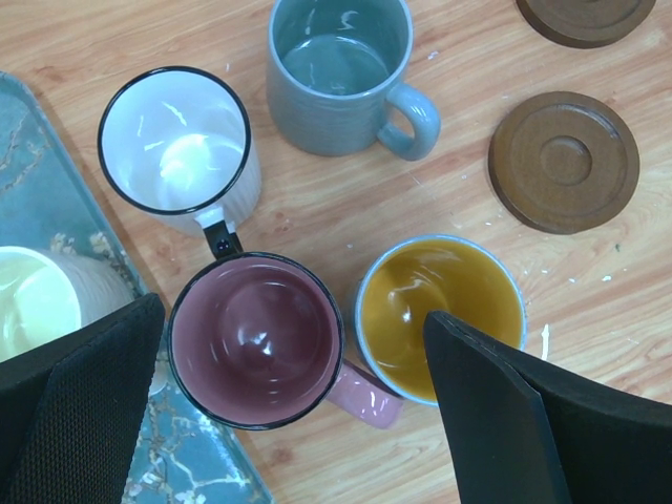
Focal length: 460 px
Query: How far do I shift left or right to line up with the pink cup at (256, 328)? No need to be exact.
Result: Left 28 mm
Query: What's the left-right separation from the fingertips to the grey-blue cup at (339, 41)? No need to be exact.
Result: Right 32 mm
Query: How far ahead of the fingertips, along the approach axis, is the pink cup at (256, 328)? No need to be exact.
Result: ~89 mm
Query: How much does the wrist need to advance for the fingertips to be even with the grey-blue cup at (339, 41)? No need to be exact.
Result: ~276 mm
